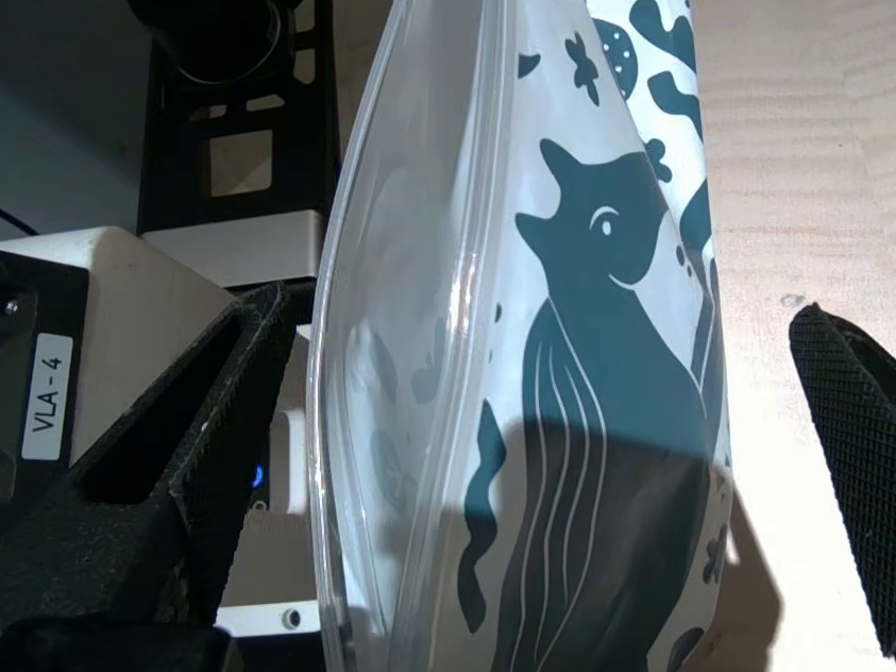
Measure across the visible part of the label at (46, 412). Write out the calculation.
Physical size ≈ 4.0 cm
Edges: (39, 460), (58, 335)
Size in the image = √((58 − 39)² + (460 − 335)²) = 126 px
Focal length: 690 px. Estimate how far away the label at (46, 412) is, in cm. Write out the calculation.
Depth = focal length × physical size / size in the image = 690 × 4.0 / 126 = 21.9 cm
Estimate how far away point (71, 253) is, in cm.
23.5
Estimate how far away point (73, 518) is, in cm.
7.2
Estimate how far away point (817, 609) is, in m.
0.239
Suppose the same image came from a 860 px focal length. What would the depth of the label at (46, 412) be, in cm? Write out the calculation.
Depth = focal length × physical size / size in the image = 860 × 4.0 / 126 = 27.3 cm
